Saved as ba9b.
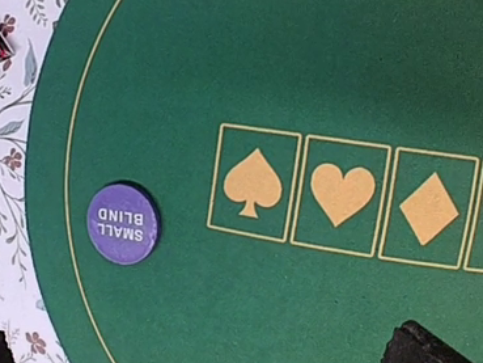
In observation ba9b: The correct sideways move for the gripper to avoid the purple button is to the right.
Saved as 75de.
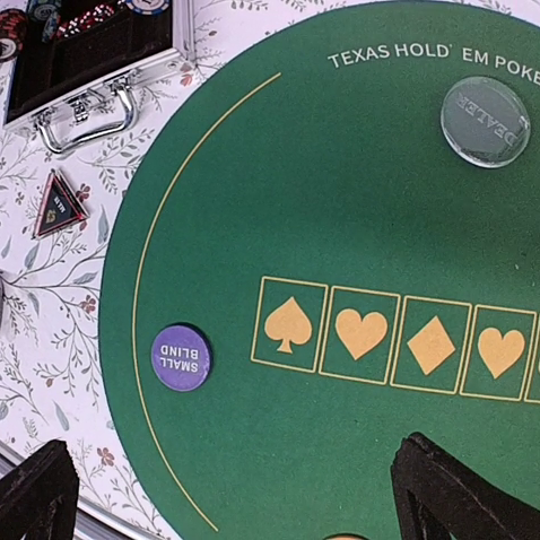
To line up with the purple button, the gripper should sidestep left.
